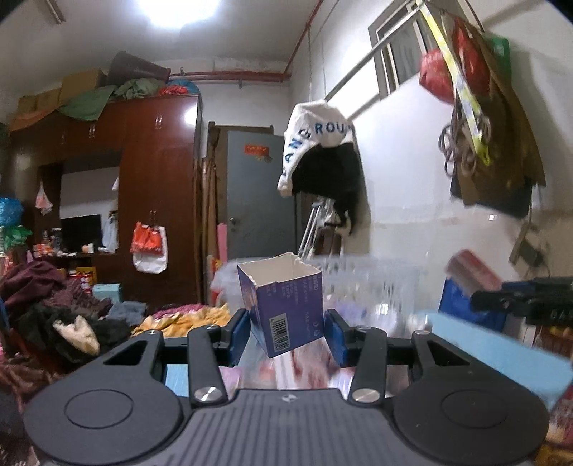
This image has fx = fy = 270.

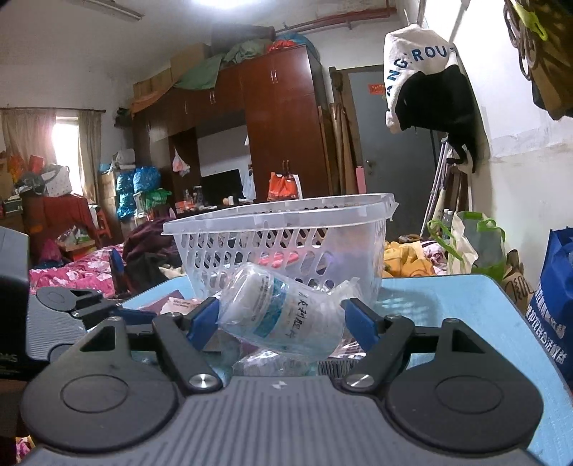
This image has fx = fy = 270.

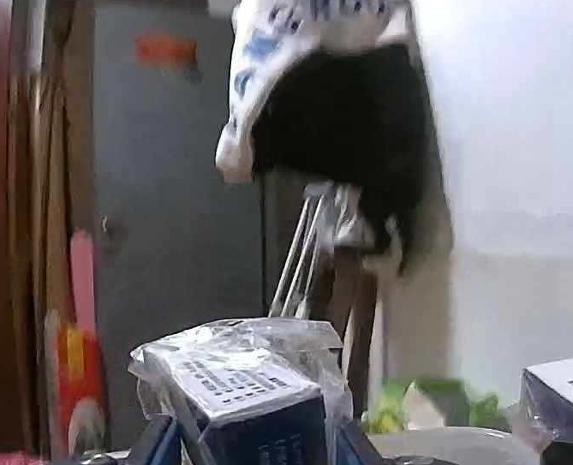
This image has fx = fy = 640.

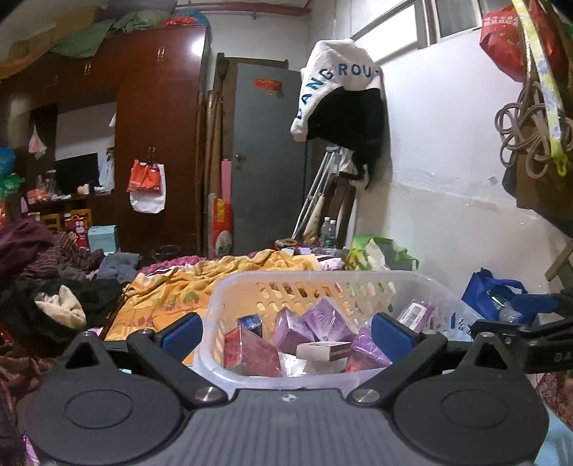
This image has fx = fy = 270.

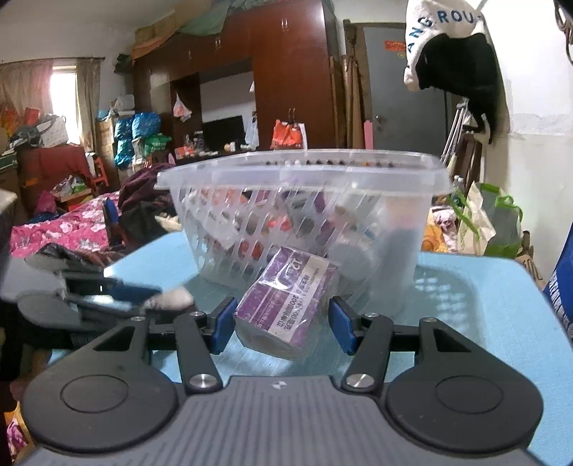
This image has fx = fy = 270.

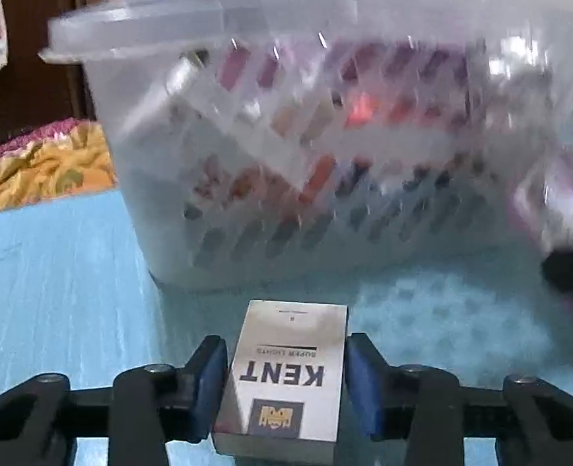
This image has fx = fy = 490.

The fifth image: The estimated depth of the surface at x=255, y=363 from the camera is 0.6 feet.
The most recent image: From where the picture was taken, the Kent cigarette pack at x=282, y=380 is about 0.5 feet away.
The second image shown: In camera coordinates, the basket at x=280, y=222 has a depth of 0.8 feet.
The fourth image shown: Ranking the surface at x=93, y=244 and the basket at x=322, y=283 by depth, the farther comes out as the surface at x=93, y=244.
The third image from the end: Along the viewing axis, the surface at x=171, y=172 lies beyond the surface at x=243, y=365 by 6.2 feet.
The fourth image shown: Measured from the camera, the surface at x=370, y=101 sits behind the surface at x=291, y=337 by 2.9 feet.
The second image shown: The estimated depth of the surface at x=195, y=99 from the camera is 9.1 feet.
